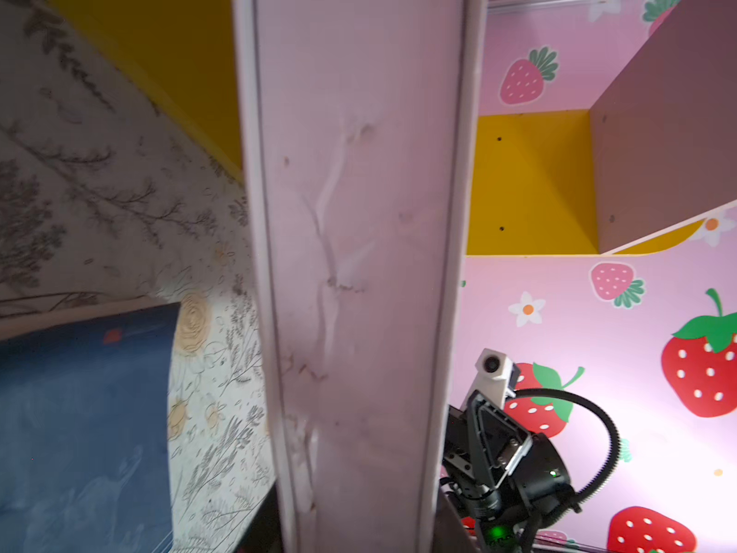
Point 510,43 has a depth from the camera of 53 centimetres.
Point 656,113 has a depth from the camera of 35 centimetres.
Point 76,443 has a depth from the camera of 11 centimetres.
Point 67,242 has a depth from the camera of 12 centimetres.
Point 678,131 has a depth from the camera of 32 centimetres.
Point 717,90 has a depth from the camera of 29 centimetres.
